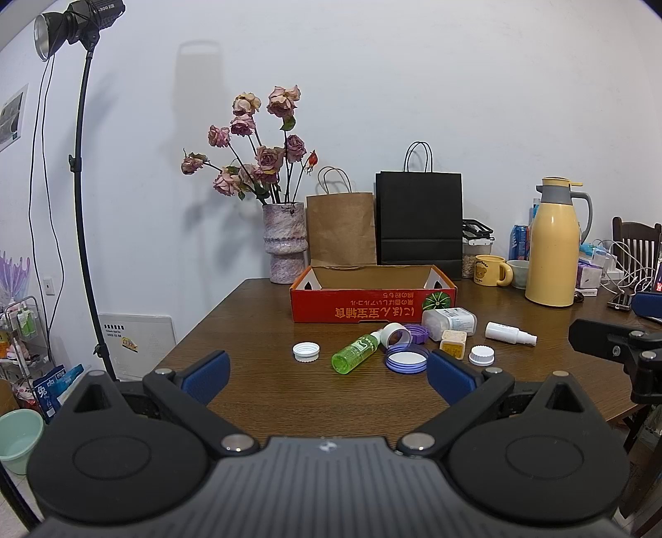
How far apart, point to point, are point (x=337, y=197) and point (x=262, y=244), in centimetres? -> 29.9
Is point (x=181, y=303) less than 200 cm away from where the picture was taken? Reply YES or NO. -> YES.
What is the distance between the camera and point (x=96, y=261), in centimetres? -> 104.7
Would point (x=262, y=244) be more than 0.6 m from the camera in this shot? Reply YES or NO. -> YES.
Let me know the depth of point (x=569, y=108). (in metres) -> 0.835
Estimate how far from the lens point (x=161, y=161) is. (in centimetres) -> 95.2
